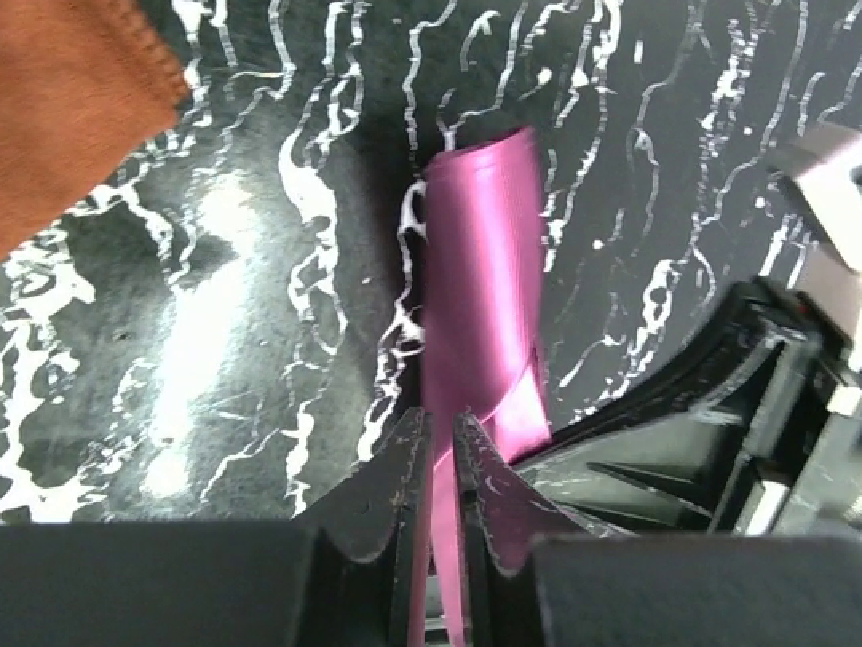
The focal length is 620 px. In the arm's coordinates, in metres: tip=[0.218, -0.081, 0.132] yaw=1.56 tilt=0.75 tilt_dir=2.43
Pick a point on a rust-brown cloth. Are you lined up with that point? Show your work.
Rust-brown cloth: at (59, 79)
Spot straight below the gripper: (288, 304)
Error right in the picture ≈ -0.068 m
Error up in the picture ≈ 0.078 m
Picture right, in the arm's axes = (cos(yaw), sin(yaw)) = (cos(1.56), sin(1.56)) = (0.011, 1.000)
Picture up, in the arm's axes = (-sin(yaw), cos(yaw)) = (-1.000, 0.011)
Move = error right × picture right + error up × picture up = -0.068 × (0.011, 1.000) + 0.078 × (-1.000, 0.011) = (-0.079, -0.067) m
New position = tip + move = (0.218, -0.081) + (-0.079, -0.067) = (0.139, -0.148) m
Length of the move = √((-0.079)² + (-0.067)²) = 0.104 m
Lined up (within 0.02 m)? 0.104 ≥ 0.02, so no
